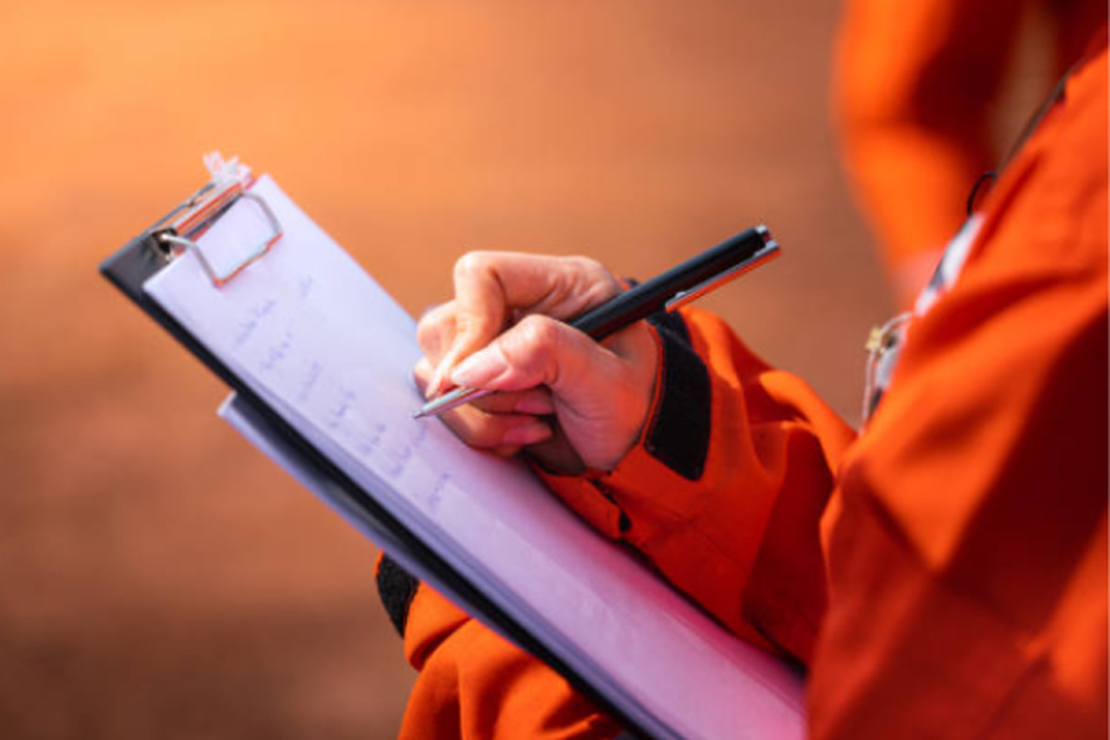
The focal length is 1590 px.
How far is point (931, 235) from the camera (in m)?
0.662
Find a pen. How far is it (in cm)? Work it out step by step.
Position in the image: (653, 296)
Opposite edges: (413, 415), (772, 241)
Size in pixels = √((772 - 413)² + (415 - 241)²) = 399 px
Physical size ≈ 14.7 cm
Distance = focal length × physical size / size in pixels = 1590 × 14.7 / 399 = 58.6 cm
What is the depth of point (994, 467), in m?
0.440
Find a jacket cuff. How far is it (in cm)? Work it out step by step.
Position in the image: (655, 441)
Opposite edges: (594, 528), (700, 357)
Size in pixels = √((700 - 594)² + (528 - 357)²) = 201 px
Physical size ≈ 7.2 cm
Distance = focal length × physical size / size in pixels = 1590 × 7.2 / 201 = 57.0 cm
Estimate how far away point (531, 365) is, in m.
0.548
